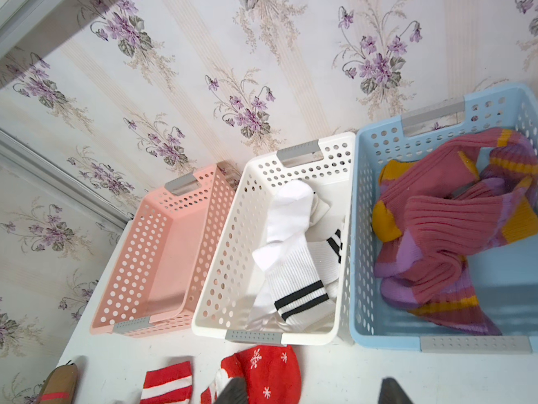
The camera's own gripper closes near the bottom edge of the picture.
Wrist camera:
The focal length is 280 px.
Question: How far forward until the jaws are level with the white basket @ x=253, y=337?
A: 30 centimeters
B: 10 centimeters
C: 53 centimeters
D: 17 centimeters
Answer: D

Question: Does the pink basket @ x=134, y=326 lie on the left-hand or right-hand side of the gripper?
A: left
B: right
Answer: A

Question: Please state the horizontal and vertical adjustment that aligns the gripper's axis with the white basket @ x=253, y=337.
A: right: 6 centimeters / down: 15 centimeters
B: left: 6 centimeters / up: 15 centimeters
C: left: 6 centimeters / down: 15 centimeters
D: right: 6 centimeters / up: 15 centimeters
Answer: C

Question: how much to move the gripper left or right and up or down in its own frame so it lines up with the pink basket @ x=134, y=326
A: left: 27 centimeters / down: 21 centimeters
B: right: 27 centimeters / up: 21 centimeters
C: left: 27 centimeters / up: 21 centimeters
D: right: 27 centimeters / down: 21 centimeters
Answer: A

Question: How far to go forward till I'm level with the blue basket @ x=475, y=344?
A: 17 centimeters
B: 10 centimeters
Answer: B

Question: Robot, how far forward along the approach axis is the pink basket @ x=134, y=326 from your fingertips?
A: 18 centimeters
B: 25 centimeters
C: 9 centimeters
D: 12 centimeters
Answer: B

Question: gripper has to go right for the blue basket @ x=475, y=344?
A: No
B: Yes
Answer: B

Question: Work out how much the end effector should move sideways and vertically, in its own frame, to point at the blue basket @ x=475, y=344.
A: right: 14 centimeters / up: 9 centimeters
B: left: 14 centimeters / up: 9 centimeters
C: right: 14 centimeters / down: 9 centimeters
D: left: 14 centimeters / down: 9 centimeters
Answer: C

